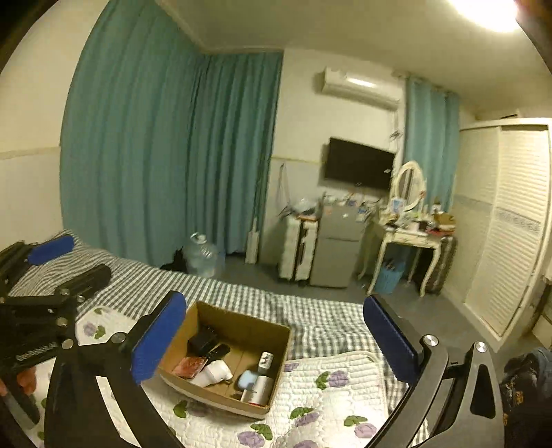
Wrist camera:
Which one is closer up, the point at 342,354 or the point at 392,214? Return JSON.
=> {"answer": "point at 342,354"}
Distance of the cardboard box from the lens, in feet? Return JSON.
=> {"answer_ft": 1.3}
